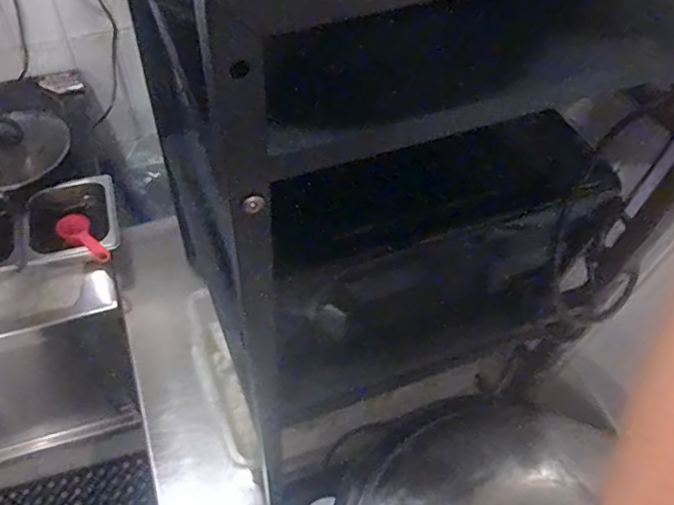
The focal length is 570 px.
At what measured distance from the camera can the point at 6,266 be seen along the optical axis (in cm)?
97.1

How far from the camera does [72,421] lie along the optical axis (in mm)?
1533

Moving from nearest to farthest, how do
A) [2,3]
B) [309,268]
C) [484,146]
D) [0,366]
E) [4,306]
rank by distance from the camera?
[484,146] < [309,268] < [4,306] < [2,3] < [0,366]

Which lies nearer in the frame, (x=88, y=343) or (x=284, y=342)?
(x=284, y=342)

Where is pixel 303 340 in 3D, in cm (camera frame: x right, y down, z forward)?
(-4.0, 10.2, 65.6)

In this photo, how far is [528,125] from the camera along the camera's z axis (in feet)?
1.78

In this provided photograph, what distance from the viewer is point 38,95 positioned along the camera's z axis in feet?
4.04

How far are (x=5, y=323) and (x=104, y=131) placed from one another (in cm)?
57.1

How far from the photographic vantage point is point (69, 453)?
1.55 meters

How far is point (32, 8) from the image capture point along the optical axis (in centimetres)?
114.0

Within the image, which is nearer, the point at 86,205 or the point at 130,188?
the point at 86,205

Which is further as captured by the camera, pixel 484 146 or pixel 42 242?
pixel 42 242

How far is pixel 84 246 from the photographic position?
0.96 meters

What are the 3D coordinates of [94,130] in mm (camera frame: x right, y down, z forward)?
(-581, -293, 1321)

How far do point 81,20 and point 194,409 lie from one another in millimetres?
880

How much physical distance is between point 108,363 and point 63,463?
0.31 meters

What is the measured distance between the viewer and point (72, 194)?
1039mm

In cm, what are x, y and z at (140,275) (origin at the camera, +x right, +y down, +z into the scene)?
(-38.1, 4.6, 107.4)

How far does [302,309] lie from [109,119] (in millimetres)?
956

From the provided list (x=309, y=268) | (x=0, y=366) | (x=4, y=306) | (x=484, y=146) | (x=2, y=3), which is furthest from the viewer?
(x=0, y=366)

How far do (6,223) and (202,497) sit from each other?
23.55 inches

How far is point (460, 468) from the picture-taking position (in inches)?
29.43

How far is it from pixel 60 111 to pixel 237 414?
0.86 meters
